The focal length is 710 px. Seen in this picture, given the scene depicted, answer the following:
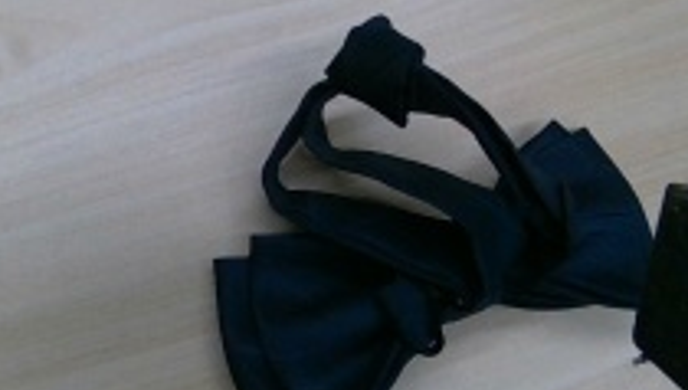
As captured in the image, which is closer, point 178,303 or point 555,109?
point 178,303

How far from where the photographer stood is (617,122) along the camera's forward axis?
0.712 ft

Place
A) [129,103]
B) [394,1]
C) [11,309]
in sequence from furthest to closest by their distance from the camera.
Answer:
[394,1] > [129,103] > [11,309]

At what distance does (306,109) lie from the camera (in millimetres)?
178

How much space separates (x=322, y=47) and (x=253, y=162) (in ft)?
0.130

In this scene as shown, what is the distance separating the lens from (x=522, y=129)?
210 millimetres

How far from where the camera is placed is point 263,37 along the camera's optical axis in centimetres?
19.9

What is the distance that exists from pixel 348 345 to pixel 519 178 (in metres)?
0.056

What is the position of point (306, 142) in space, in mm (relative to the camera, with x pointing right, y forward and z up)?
(-10, 181, 13)

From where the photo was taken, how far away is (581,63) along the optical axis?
0.219m

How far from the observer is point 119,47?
0.621 feet

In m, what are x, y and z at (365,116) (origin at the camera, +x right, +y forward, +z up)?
(0.005, 0.200, 0.022)

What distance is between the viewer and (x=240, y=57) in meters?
0.197

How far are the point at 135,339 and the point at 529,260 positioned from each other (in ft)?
0.320

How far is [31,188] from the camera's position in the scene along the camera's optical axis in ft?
0.573

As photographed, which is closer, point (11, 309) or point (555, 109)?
point (11, 309)

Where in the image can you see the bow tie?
(401, 290)

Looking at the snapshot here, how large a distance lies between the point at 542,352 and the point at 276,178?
0.083 meters
